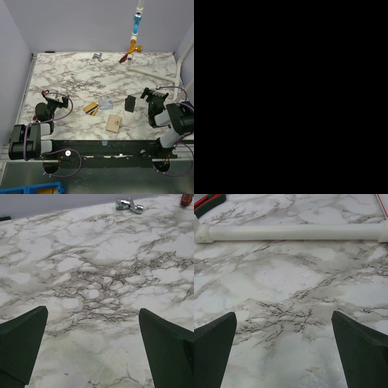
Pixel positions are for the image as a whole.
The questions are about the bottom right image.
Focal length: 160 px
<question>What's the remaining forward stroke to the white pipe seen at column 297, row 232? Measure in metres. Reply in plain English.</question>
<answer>Moving straight along its axis, the tool tip reaches the level of the white pipe seen at column 297, row 232 after 0.180 m.</answer>
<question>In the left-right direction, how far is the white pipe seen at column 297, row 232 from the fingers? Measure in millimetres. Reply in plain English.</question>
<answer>For the fingers to line up with the white pipe seen at column 297, row 232, the hand should shift 20 mm right.</answer>
